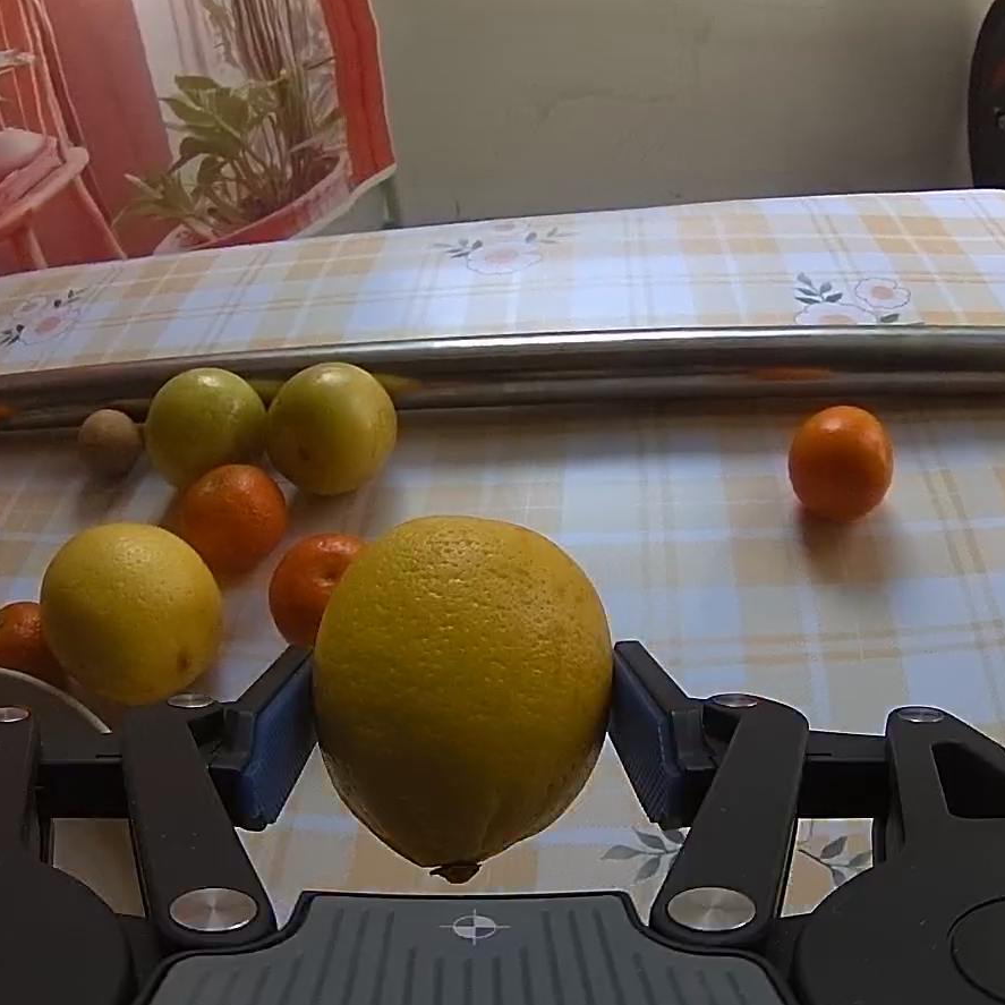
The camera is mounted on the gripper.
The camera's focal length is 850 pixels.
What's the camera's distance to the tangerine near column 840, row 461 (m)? 0.248 m
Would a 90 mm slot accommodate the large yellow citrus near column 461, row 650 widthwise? yes
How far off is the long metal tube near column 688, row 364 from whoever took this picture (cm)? 30.1 cm
